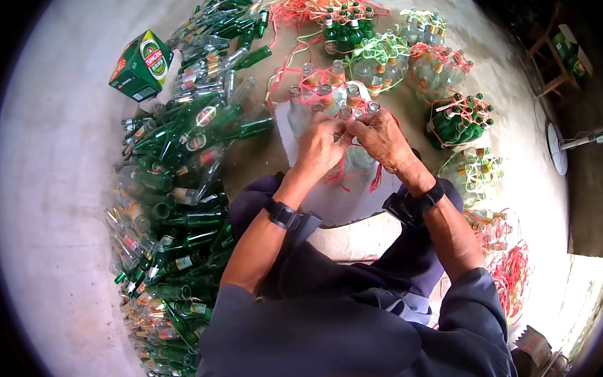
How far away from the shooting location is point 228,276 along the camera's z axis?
320mm

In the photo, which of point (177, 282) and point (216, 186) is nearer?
point (177, 282)

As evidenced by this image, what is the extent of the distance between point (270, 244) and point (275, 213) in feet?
0.177

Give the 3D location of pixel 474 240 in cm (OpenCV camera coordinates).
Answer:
(26.6, 8.1, 23.1)

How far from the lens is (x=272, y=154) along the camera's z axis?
3.064ft

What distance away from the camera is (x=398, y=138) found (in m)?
0.265

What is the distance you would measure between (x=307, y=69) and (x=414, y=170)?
316mm

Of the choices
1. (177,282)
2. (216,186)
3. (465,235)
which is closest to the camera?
(465,235)

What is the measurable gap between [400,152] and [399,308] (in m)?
0.309

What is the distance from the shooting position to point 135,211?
597 mm

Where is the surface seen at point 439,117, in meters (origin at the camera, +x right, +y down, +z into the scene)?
(0.531, -0.276, 0.646)

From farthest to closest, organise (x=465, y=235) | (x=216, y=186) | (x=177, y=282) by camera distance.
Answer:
(x=216, y=186), (x=177, y=282), (x=465, y=235)

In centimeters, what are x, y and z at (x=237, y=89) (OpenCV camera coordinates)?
(-32.5, -49.4, 92.3)

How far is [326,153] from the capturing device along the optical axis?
1.095 ft

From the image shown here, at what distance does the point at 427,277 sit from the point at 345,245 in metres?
0.466

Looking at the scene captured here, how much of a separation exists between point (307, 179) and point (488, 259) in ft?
3.456

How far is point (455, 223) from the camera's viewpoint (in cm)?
24.2

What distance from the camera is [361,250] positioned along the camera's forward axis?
2.625 feet

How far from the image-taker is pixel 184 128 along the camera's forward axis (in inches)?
29.47

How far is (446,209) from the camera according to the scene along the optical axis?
0.248m

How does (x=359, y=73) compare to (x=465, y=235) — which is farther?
(x=359, y=73)

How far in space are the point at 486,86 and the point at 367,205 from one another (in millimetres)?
1113
